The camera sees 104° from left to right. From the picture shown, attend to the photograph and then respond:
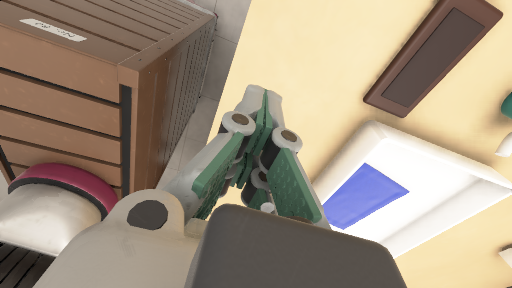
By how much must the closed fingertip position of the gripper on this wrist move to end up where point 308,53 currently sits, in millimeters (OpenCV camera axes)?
(76, -117, 145)

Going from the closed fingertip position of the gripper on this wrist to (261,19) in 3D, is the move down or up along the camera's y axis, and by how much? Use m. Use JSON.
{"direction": "up", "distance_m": 0.149}

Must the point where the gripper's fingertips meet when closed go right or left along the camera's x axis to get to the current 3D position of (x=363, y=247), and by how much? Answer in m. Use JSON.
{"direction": "right", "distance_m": 0.020}

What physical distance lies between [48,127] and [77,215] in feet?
0.541

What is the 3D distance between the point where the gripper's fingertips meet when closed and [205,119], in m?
1.246

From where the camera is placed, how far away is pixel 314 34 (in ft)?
0.875

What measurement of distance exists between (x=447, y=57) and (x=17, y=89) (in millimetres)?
618

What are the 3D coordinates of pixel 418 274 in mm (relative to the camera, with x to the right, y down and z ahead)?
(614, 493, 762)

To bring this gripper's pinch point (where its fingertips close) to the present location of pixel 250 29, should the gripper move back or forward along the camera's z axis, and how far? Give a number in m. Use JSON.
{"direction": "forward", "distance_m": 0.127}

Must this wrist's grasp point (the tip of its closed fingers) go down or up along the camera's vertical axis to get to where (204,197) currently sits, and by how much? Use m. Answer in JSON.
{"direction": "down", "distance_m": 0.026}

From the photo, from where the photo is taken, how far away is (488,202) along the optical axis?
39.9 centimetres

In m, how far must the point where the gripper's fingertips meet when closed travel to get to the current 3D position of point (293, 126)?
0.231

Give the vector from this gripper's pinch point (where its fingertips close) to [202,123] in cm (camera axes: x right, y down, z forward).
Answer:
(-35.4, -12.8, 121.0)

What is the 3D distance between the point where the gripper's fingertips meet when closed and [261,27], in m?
0.190

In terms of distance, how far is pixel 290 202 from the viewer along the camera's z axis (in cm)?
7.7

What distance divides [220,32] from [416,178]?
1.010m

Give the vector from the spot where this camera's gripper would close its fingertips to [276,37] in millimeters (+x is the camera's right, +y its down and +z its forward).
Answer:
(30, -133, 133)

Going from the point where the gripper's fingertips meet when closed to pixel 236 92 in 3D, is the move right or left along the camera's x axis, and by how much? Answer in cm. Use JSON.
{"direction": "left", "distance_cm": 2.7}

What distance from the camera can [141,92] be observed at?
0.325m

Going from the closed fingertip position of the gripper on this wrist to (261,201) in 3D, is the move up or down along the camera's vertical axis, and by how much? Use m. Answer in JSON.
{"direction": "down", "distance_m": 0.038}
